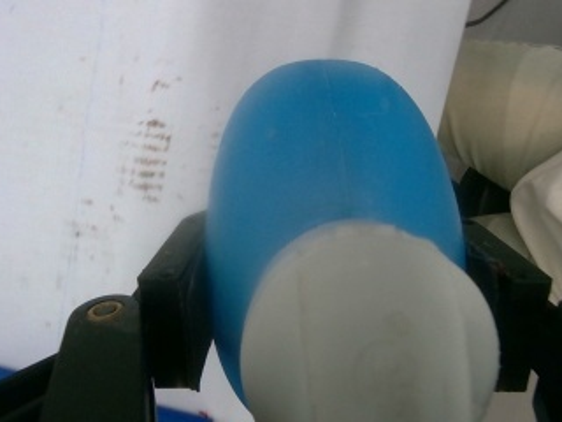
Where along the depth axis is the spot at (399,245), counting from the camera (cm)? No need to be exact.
Around 6 centimetres

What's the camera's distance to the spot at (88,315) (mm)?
Around 69 millimetres

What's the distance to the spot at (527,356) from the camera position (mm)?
Around 72 millimetres

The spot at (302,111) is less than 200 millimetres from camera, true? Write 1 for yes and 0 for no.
1

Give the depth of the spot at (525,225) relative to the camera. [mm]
Around 414 millimetres

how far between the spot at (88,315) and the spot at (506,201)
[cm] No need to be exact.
Around 57 centimetres

